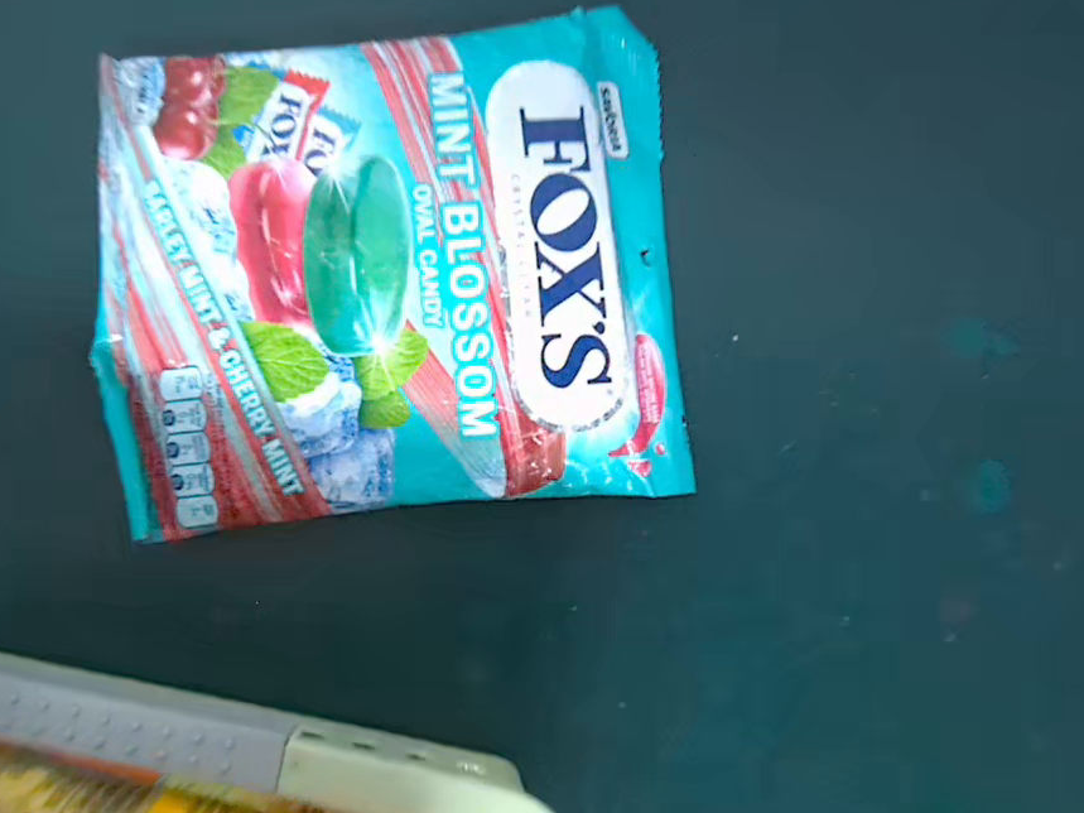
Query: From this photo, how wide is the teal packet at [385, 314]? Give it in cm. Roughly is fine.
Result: 17
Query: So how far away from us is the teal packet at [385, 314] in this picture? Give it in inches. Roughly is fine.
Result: 10
